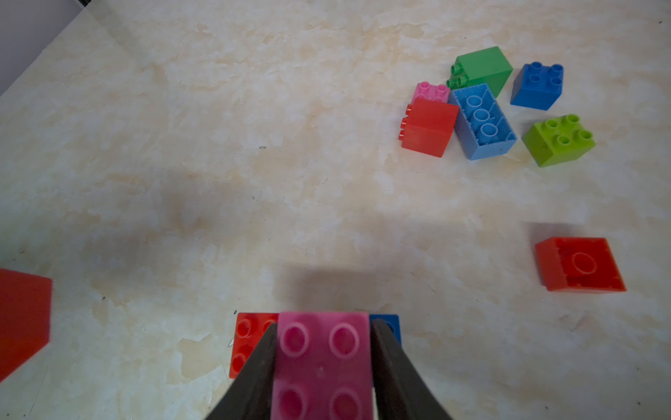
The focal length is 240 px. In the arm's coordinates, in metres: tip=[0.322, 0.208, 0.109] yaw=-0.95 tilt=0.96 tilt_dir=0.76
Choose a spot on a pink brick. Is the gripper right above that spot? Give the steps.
Pink brick: at (322, 367)
Going straight down, the gripper lands at: (328, 336)
Offset right in the image ≈ -0.001 m
Offset up in the image ≈ -0.009 m
Image right, in the arm's axes = (cos(yaw), sin(yaw)) = (cos(-0.95), sin(-0.95)) = (0.582, -0.813)
Image up, in the arm's axes = (-sin(yaw), cos(yaw)) = (0.813, 0.582)
Move = offset right × image right + offset up × image up = -0.001 × (0.582, -0.813) + (-0.009) × (0.813, 0.582) = (-0.008, -0.004) m
Goal = tip + move = (0.322, 0.208) + (-0.008, -0.004) = (0.314, 0.204) m
Distance to move = √((-0.008)² + (-0.004)²) = 0.009 m
Lined up (within 0.02 m)? 0.009 < 0.02, so yes
